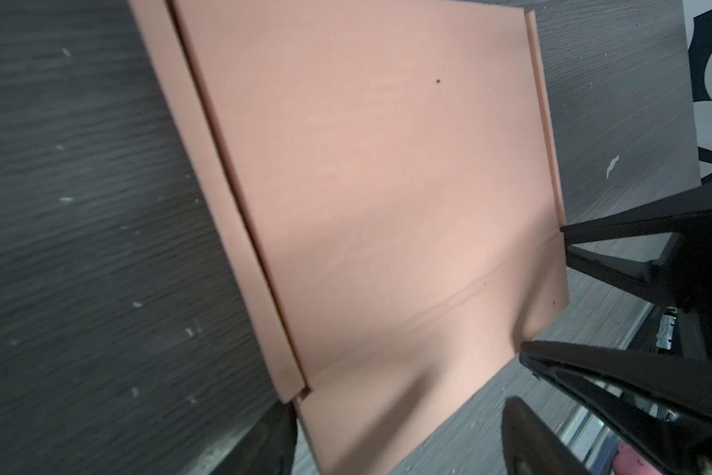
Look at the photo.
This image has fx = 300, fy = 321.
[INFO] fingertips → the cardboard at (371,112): 3.6 in
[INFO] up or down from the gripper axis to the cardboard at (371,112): up
